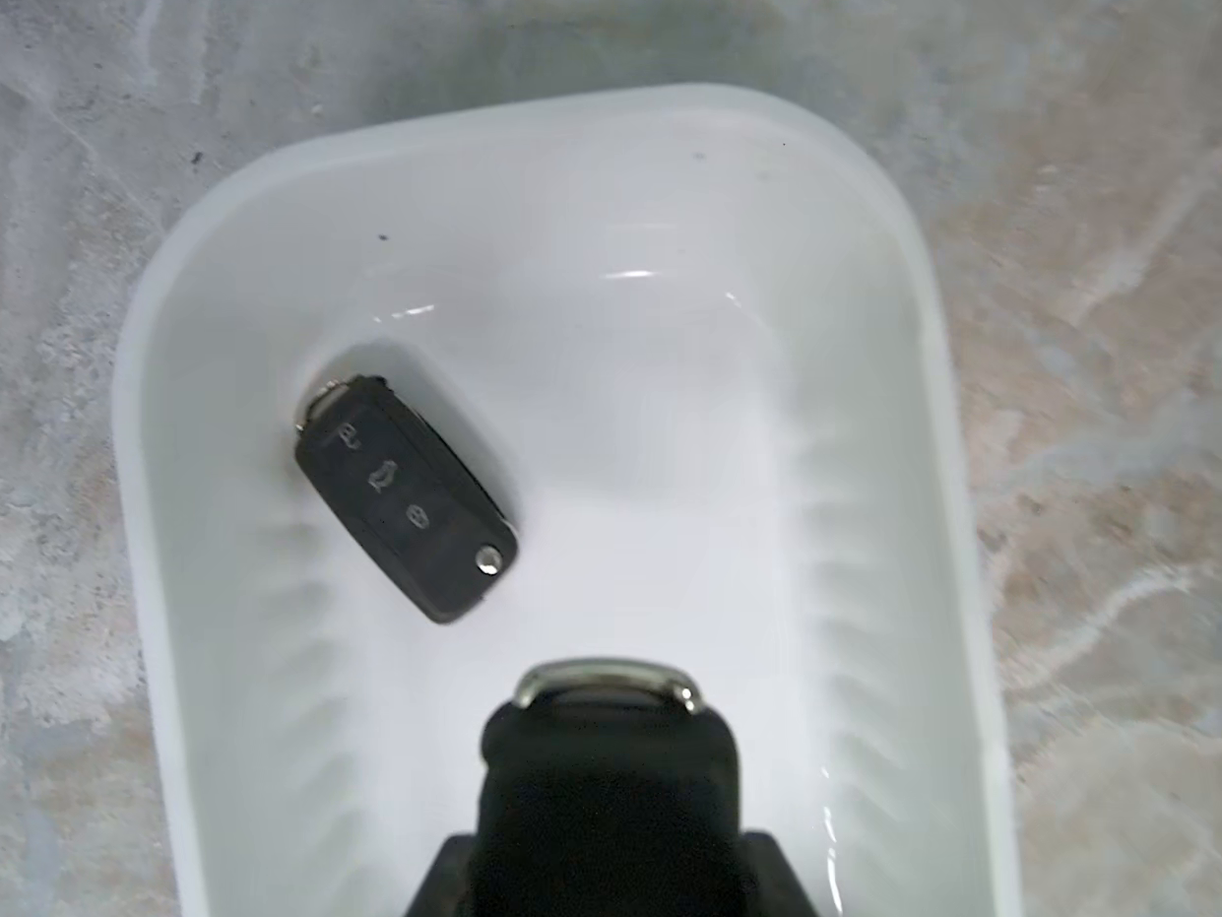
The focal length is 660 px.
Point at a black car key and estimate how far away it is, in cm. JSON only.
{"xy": [381, 467], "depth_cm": 18.2}
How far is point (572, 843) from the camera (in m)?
0.08
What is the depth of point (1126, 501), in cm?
19.8
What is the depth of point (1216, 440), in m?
0.20
